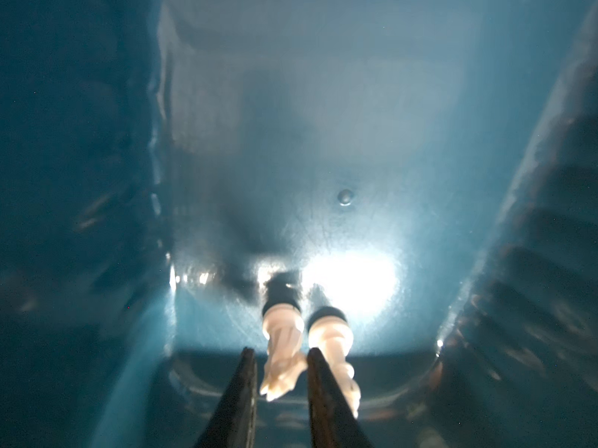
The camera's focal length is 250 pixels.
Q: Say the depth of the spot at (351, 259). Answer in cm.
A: 10.7 cm
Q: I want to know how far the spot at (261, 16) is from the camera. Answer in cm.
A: 7.2 cm
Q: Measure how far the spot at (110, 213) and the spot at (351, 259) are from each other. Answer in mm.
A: 86 mm
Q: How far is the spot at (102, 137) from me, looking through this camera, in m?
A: 0.061 m
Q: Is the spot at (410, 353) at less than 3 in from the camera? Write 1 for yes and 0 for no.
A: 0
